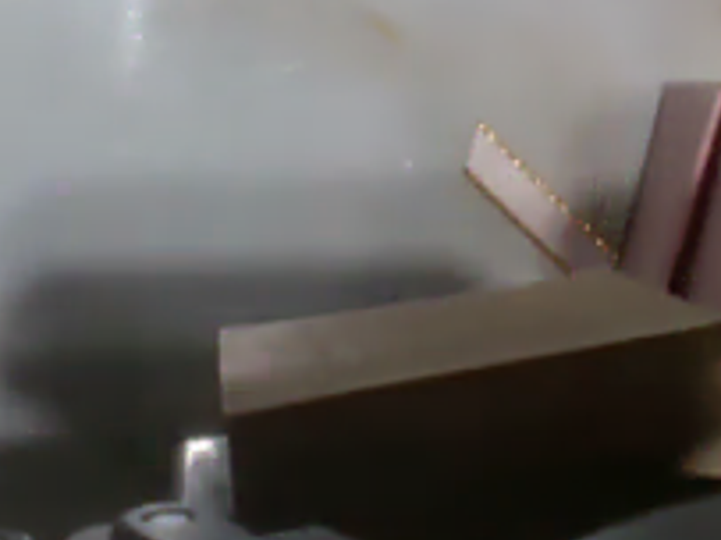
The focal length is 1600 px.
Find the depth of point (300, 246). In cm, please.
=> 33.3
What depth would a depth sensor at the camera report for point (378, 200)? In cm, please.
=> 33.4
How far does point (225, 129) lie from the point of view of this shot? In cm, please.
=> 32.7
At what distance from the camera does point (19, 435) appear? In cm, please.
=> 32.9
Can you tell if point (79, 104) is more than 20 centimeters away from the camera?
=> yes
